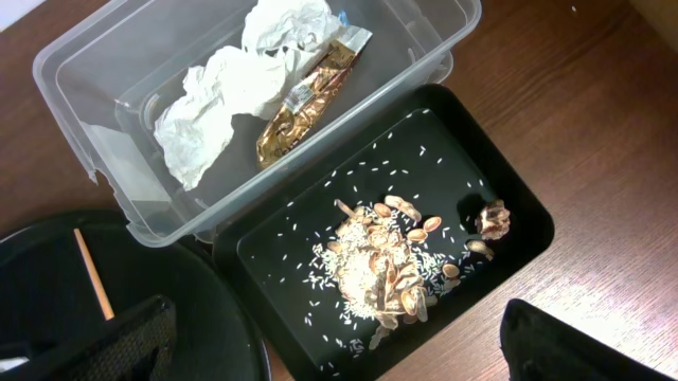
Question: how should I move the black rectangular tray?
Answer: Keep it level so nothing spills.

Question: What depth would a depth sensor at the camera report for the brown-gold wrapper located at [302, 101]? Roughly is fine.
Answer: 13 in

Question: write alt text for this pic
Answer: A clear plastic bin with crumpled tissues and a shiny wrapper sits beside a black tray of scattered grains and shells on a wooden table.

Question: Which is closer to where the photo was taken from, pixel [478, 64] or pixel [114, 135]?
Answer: Pixel [114, 135]

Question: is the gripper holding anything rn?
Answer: No, the jaws are open and empty.

